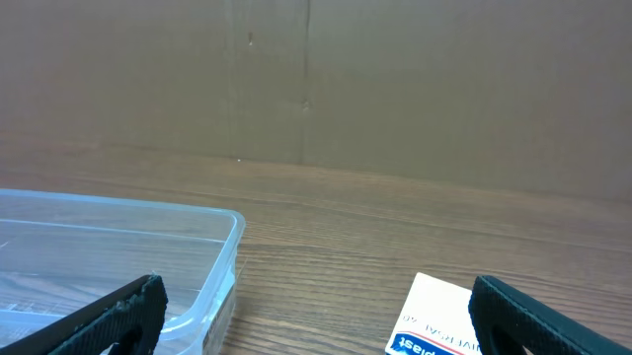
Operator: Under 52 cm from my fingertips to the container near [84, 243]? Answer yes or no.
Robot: yes
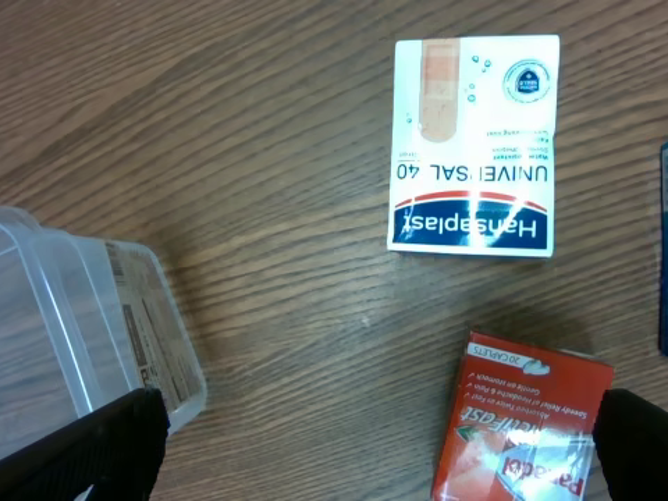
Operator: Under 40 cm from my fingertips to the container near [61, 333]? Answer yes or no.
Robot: yes
